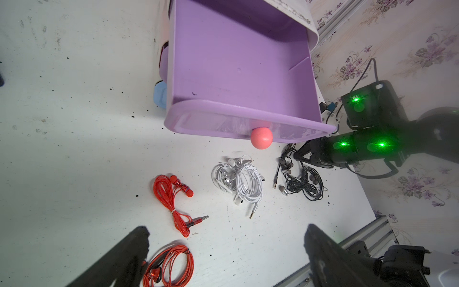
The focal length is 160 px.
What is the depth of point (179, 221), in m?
0.243
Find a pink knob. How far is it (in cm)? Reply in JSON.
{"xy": [262, 135], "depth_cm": 16.7}
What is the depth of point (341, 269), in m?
0.067
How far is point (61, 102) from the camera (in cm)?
24.3
